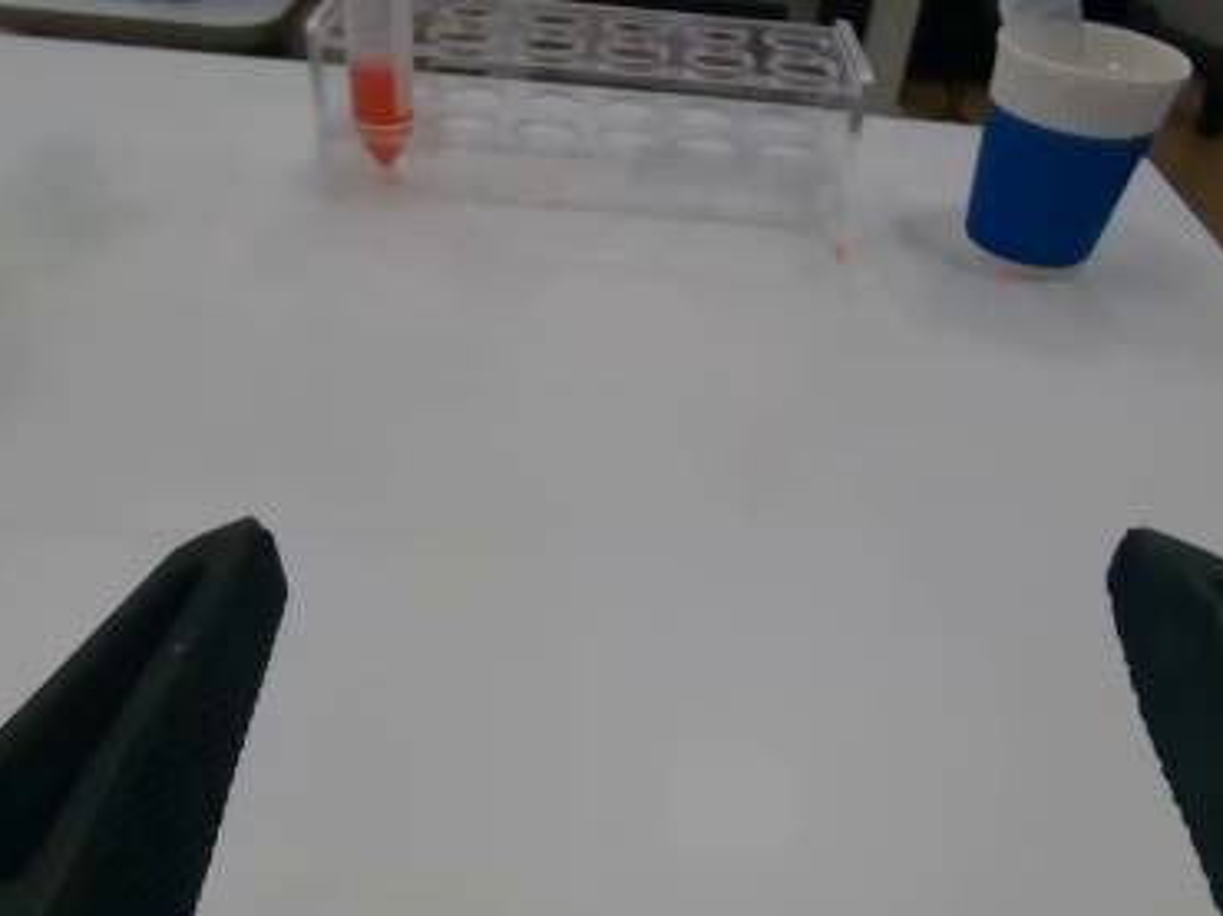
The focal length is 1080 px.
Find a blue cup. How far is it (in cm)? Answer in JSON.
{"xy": [1082, 97], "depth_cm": 42.3}
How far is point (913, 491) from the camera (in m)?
0.370
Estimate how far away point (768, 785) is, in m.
0.277
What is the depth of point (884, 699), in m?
0.300
